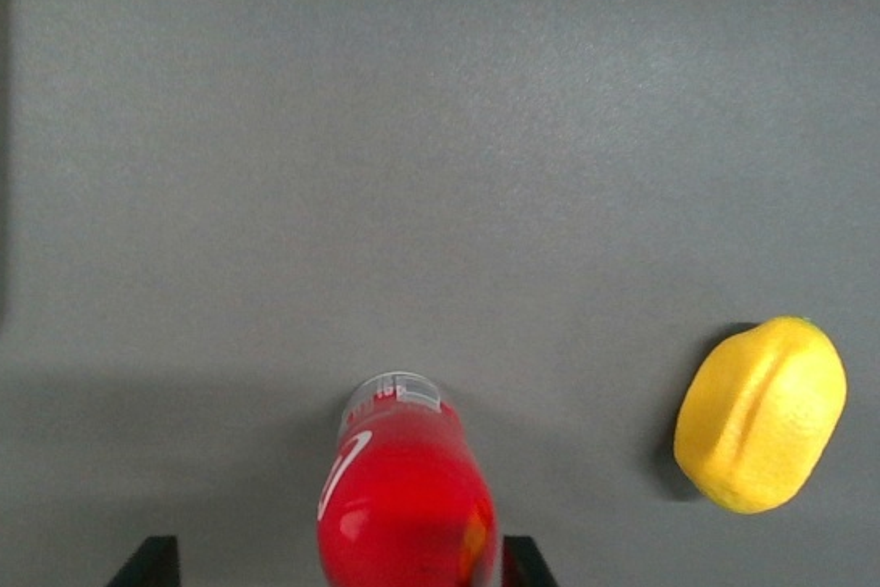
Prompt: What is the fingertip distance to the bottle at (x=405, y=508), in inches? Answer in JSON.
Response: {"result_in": 1.1}

